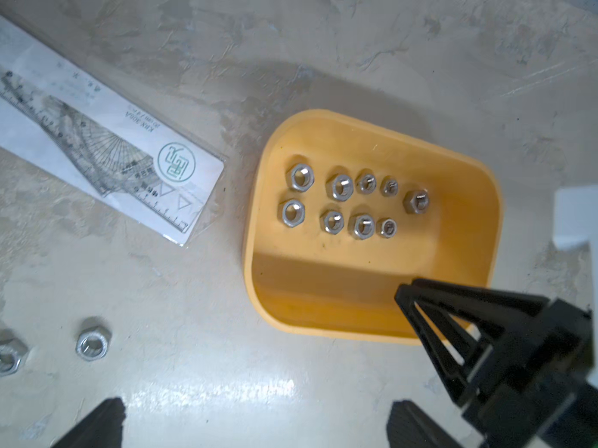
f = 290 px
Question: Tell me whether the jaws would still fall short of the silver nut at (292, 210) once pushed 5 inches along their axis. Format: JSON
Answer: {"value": true}

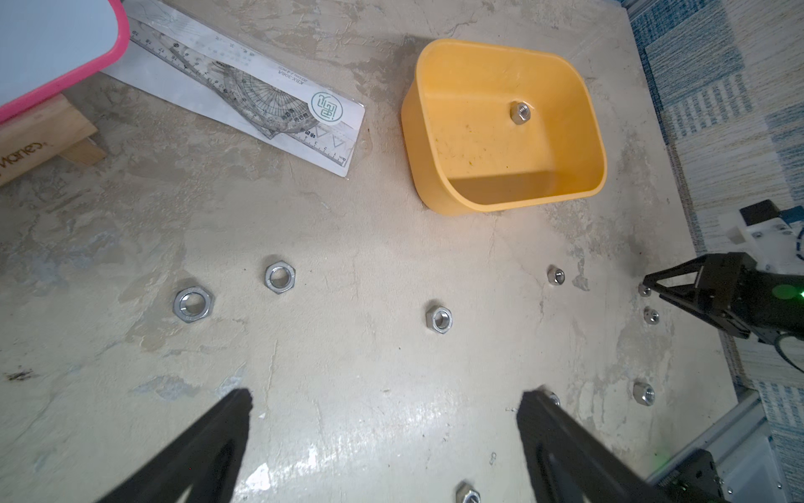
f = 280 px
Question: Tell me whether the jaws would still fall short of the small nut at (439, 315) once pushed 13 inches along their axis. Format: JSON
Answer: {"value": false}

